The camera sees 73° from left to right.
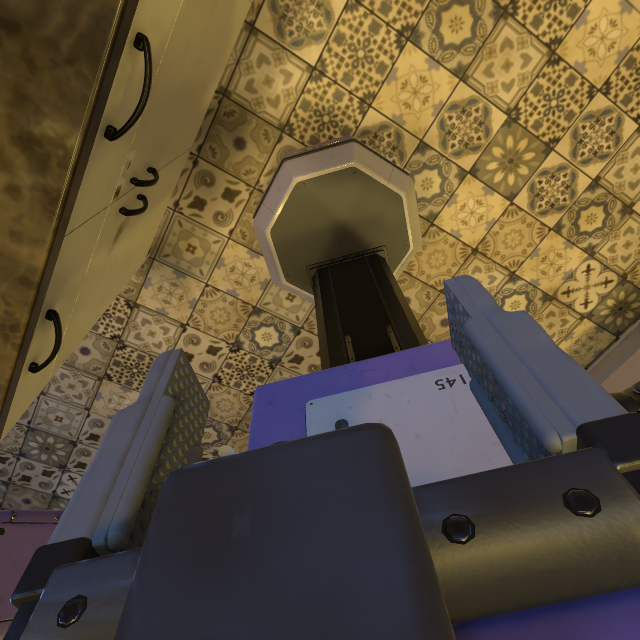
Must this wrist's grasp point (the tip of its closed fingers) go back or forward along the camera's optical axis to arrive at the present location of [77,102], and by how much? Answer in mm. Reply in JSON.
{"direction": "forward", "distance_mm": 270}

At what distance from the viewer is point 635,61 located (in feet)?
4.287

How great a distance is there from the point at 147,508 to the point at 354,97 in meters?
1.415

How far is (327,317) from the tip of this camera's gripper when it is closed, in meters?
0.869

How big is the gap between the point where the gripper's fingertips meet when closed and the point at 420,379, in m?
0.335

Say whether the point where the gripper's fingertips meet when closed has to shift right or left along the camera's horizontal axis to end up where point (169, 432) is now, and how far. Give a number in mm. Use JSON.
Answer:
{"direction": "left", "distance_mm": 45}

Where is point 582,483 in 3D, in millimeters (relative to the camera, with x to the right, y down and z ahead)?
(39, 24, 63)

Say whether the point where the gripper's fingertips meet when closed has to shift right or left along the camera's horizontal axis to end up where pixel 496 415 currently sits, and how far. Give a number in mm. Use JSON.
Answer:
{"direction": "right", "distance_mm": 50}

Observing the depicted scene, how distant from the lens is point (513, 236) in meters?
1.564

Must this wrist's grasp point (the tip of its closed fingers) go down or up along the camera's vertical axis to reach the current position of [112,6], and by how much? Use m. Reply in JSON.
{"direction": "up", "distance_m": 0.296}

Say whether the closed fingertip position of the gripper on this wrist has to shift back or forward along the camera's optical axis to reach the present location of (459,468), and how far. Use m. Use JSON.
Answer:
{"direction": "forward", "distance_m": 0.204}

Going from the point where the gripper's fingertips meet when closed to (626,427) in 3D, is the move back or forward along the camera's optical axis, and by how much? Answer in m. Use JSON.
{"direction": "back", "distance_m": 0.079}

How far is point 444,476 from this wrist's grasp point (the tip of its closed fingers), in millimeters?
257

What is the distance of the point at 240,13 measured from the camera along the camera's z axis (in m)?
1.036

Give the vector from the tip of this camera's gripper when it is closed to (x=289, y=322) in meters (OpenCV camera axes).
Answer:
(-0.120, 0.000, 1.530)

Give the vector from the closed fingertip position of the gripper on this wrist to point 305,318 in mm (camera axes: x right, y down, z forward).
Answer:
(-57, -15, 1525)

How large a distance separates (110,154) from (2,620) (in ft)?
1.770

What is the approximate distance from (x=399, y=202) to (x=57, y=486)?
2.052m

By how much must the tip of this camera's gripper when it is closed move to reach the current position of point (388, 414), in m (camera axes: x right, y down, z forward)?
(0.070, 0.087, 0.279)

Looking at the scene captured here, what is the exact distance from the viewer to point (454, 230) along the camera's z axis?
5.051 ft
